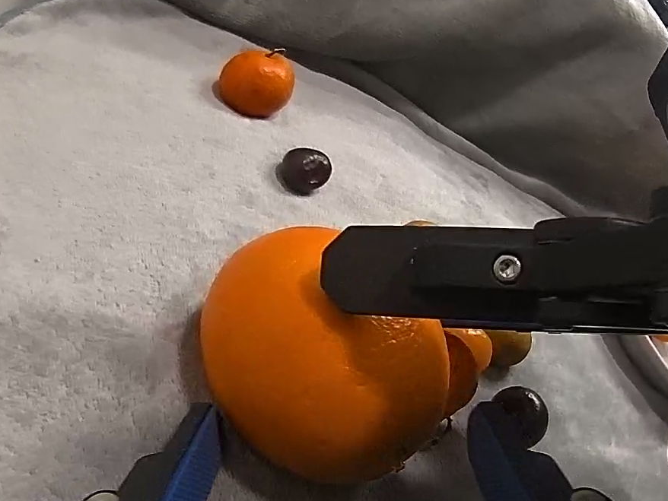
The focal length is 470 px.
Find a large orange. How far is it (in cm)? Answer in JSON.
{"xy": [338, 395], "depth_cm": 10.0}
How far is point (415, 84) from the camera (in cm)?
33.8
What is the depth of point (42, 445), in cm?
9.5
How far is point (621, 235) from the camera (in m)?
0.06
